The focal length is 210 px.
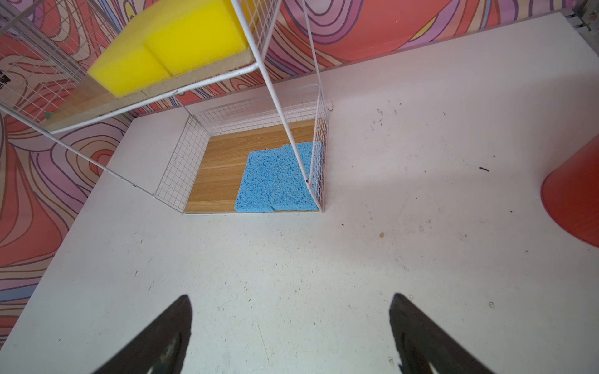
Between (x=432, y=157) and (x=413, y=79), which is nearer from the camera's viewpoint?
(x=432, y=157)

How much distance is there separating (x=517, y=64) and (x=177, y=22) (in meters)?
0.511

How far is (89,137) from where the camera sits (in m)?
0.686

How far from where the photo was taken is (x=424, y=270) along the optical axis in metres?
0.265

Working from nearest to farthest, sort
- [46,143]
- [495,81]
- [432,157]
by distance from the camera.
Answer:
[432,157] → [495,81] → [46,143]

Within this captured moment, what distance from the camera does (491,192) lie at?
27.8 cm

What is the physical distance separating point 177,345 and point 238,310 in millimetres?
270

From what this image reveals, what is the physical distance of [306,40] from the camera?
1.637 feet

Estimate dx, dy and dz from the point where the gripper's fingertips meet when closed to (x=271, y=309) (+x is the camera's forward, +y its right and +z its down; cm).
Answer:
(21.2, -2.2, 11.8)

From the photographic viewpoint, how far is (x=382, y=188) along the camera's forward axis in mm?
330

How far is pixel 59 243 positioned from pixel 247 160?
2.103 ft

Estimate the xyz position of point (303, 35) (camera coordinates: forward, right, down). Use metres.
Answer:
(0.490, 0.039, -0.332)

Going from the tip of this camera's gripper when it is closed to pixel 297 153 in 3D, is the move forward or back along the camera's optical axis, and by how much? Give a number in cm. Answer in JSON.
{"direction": "forward", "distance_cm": 12.8}

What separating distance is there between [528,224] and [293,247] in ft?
0.968

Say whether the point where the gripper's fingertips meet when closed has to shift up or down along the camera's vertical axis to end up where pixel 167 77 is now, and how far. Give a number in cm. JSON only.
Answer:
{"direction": "up", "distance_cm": 13.3}

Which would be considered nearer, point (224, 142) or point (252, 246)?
point (252, 246)

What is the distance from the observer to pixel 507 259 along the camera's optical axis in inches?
9.57

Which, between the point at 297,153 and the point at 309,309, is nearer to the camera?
the point at 297,153

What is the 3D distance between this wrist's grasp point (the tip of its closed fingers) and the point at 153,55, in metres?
0.181

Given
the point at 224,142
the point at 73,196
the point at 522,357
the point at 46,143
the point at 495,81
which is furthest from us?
the point at 73,196

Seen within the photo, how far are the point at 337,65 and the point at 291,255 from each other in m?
0.452

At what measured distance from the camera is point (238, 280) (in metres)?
0.344

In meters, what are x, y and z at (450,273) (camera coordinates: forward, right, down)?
(0.255, 0.199, 0.099)

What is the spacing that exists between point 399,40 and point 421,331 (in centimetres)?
56.7

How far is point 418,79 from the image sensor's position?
15.98 inches

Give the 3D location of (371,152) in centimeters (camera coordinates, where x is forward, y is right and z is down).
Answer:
(36.6, 14.8, -5.5)

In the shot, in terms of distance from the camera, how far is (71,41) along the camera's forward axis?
0.590 m
